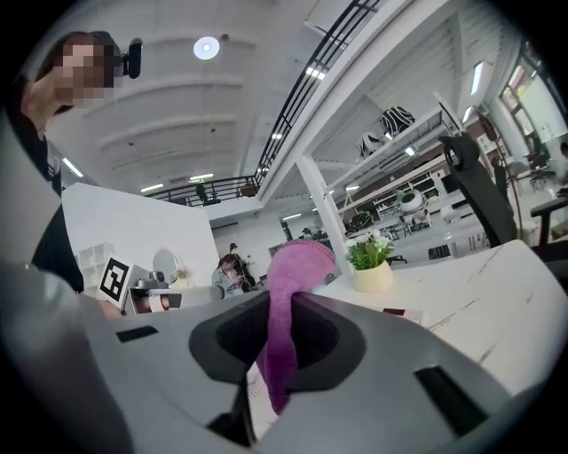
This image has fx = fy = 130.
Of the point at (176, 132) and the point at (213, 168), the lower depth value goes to the point at (176, 132).
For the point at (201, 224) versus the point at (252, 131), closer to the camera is the point at (201, 224).
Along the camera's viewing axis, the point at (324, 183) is two hundred twenty-two centimetres out.
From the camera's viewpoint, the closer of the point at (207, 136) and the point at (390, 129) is the point at (390, 129).
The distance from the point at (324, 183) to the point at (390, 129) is one hundred thirty-one centimetres.
